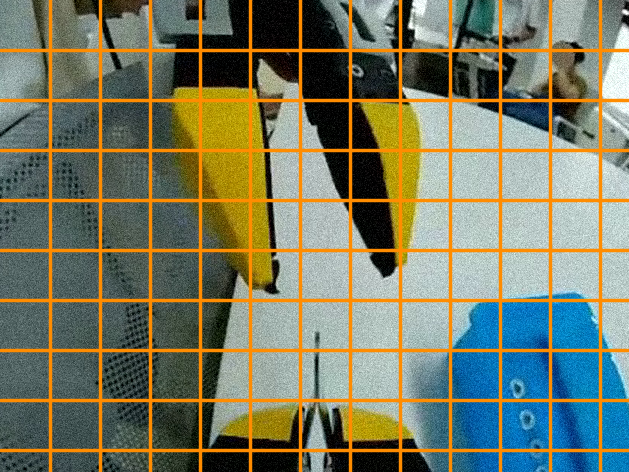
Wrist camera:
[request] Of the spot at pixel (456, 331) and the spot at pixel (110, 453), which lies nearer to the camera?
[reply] For the spot at pixel (456, 331) versus the spot at pixel (110, 453), closer to the camera is the spot at pixel (110, 453).
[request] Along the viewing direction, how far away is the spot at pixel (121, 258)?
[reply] From the viewpoint of this photo, the spot at pixel (121, 258) is 6.4 inches away.
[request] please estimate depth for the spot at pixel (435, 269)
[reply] The camera depth at the spot at pixel (435, 269) is 9.9 inches.
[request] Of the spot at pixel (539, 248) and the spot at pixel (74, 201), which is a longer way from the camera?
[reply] Of the spot at pixel (539, 248) and the spot at pixel (74, 201), the one with the larger depth is the spot at pixel (539, 248).
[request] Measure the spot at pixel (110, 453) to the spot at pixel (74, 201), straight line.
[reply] distance from the spot at pixel (110, 453) to the spot at pixel (74, 201) is roughly 5.6 inches
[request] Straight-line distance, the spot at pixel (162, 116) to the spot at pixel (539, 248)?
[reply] The 3D distance between the spot at pixel (162, 116) and the spot at pixel (539, 248) comes to 15.1 inches.
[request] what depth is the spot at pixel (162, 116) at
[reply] Along the camera's viewing axis, the spot at pixel (162, 116) is 7.5 inches out.
